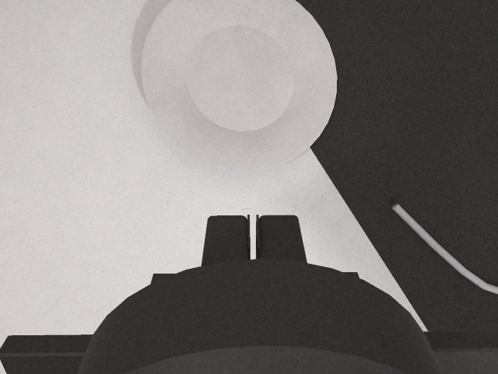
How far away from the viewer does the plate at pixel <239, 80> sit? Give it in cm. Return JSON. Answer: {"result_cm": 36.4}
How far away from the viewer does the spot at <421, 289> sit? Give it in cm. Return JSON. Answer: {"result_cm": 38.2}
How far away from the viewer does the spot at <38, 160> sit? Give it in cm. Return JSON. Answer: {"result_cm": 33.1}
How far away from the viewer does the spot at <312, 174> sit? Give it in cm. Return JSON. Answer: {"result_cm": 37.4}
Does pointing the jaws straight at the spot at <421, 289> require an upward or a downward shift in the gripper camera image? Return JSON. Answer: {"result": "down"}
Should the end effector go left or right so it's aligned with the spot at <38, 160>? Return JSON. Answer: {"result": "left"}
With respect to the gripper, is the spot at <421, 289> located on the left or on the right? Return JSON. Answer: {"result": "right"}
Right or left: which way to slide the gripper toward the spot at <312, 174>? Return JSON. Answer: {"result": "right"}
